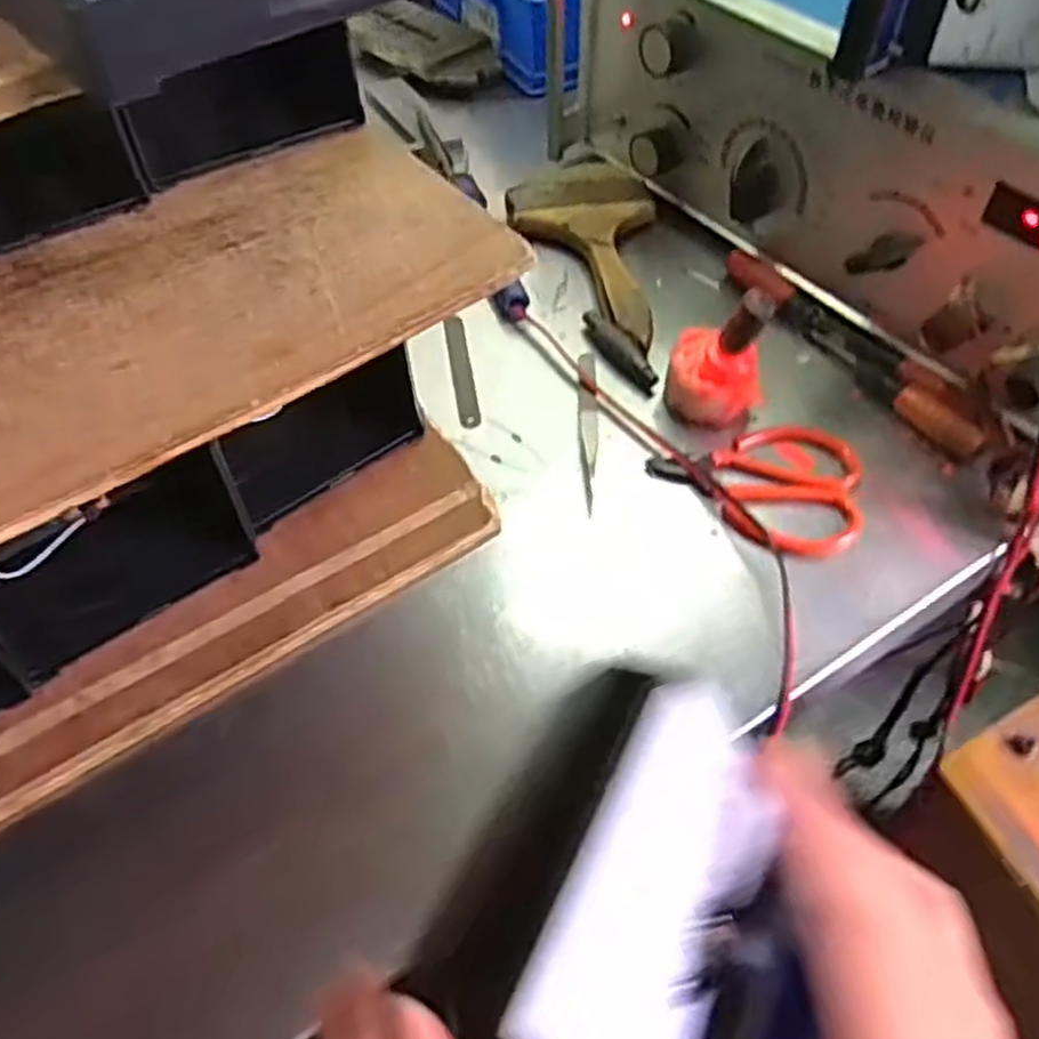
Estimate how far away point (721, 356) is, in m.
0.43
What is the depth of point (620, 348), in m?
0.50
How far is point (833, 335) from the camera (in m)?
0.50
